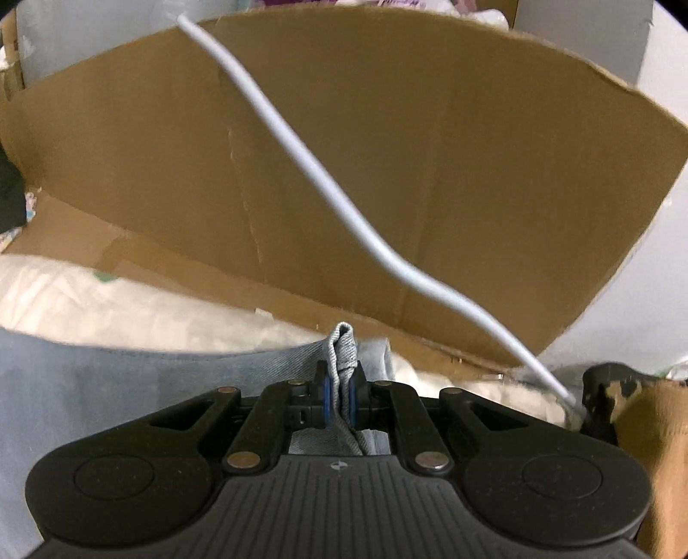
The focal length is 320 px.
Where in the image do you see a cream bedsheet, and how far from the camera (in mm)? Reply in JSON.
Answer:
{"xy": [86, 301], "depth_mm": 229}

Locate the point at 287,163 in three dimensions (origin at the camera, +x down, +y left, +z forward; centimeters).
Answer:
(-7.2, 2.9, 16.4)

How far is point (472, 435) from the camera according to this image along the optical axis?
0.210 ft

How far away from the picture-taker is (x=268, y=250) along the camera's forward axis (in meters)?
0.23

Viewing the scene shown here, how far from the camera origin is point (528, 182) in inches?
4.52

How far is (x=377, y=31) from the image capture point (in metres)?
0.09

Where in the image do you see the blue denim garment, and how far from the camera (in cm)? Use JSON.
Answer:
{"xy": [128, 369], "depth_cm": 19.0}

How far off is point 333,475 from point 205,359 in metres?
0.16

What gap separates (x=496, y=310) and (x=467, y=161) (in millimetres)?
96

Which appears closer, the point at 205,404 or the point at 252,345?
the point at 205,404

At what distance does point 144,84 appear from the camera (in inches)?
6.29

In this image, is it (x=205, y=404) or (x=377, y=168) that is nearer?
(x=205, y=404)

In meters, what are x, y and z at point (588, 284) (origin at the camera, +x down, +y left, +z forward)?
(-0.006, -0.136, 0.136)

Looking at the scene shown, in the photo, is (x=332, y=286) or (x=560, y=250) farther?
(x=332, y=286)

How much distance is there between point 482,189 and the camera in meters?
0.13

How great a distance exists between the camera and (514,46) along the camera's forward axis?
2.98 inches

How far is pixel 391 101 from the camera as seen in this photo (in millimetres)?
115

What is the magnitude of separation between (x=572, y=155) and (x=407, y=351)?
6.65 inches

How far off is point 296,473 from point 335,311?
0.19m
